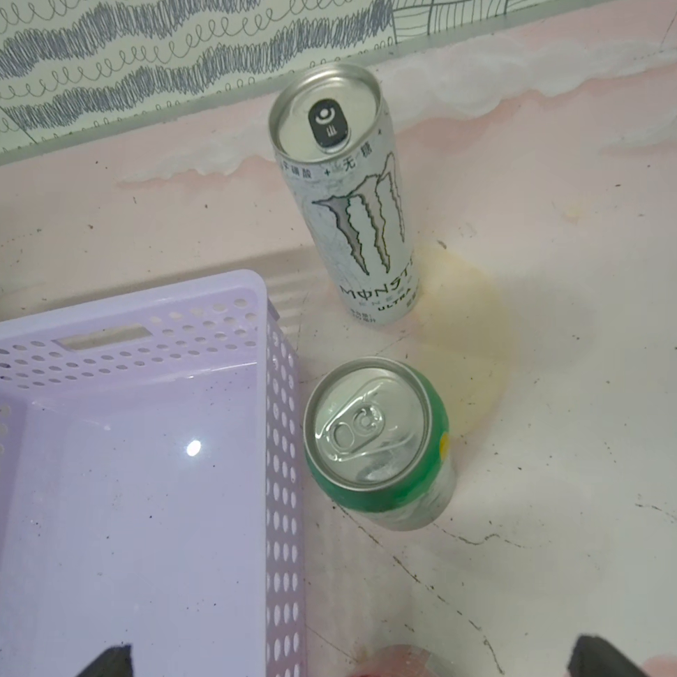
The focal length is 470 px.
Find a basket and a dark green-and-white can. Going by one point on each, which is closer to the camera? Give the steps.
Basket: at (88, 516), depth ≈ 34.5 cm
Dark green-and-white can: at (377, 422), depth ≈ 19.5 cm
Comparison: 19.5 < 34.5
Closer to the camera: dark green-and-white can
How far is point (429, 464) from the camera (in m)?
0.190
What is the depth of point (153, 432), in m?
0.354
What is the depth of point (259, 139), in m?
0.428
